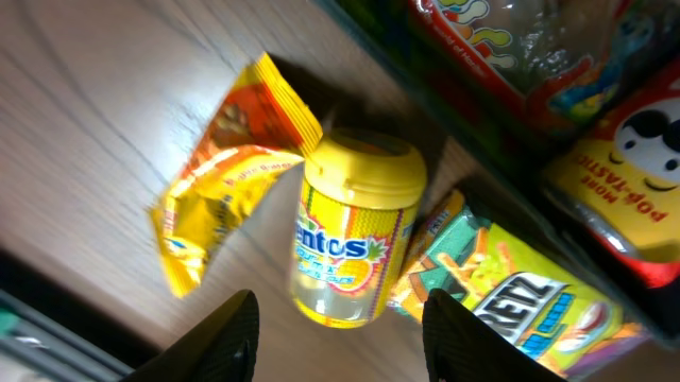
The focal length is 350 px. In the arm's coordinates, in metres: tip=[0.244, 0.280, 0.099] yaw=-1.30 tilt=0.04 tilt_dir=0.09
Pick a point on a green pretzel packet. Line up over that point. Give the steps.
Green pretzel packet: at (522, 297)
Where the gripper would land: (336, 219)
Gap right in the image ≈ 0.101 m
Gap up in the image ≈ -0.057 m
Image right, in the arm's axes = (cos(yaw), sin(yaw)) = (cos(-1.30), sin(-1.30)) = (0.267, -0.964)
Image up, in the arm's axes = (-sin(yaw), cos(yaw)) = (0.964, 0.267)
Move = gap right * image right + gap up * image up = 0.101 * (0.267, -0.964) + (-0.057) * (0.964, 0.267) = (-0.028, -0.113) m
Target = tip + move = (0.244, 0.280) + (-0.028, -0.113) = (0.216, 0.167) m
Distance to move = sqrt((-0.028)^2 + (-0.113)^2) = 0.116 m
Lined up before the move (within 0.02 m)? 0.116 >= 0.02, so no
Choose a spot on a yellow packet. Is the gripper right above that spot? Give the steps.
Yellow packet: at (230, 186)
Where the gripper would land: (336, 219)
Gap right in the image ≈ -0.052 m
Gap up in the image ≈ 0.006 m
Image right, in the arm's axes = (cos(yaw), sin(yaw)) = (cos(-1.30), sin(-1.30)) = (0.267, -0.964)
Image up, in the arm's axes = (-sin(yaw), cos(yaw)) = (0.964, 0.267)
Move = gap right * image right + gap up * image up = -0.052 * (0.267, -0.964) + 0.006 * (0.964, 0.267) = (-0.008, 0.052) m
Target = tip + move = (0.244, 0.280) + (-0.008, 0.052) = (0.236, 0.332) m
Distance to move = sqrt((-0.008)^2 + 0.052^2) = 0.053 m
Lined up (within 0.02 m)? 0.053 >= 0.02, so no
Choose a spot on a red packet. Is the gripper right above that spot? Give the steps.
Red packet: at (638, 181)
Where the gripper would land: (336, 219)
Gap right in the image ≈ 0.118 m
Gap up in the image ≈ 0.020 m
Image right, in the arm's axes = (cos(yaw), sin(yaw)) = (cos(-1.30), sin(-1.30)) = (0.267, -0.964)
Image up, in the arm's axes = (-sin(yaw), cos(yaw)) = (0.964, 0.267)
Move = gap right * image right + gap up * image up = 0.118 * (0.267, -0.964) + 0.020 * (0.964, 0.267) = (0.051, -0.108) m
Target = tip + move = (0.244, 0.280) + (0.051, -0.108) = (0.295, 0.172) m
Distance to move = sqrt(0.051^2 + (-0.108)^2) = 0.119 m
Lined up (within 0.02 m)? 0.119 >= 0.02, so no
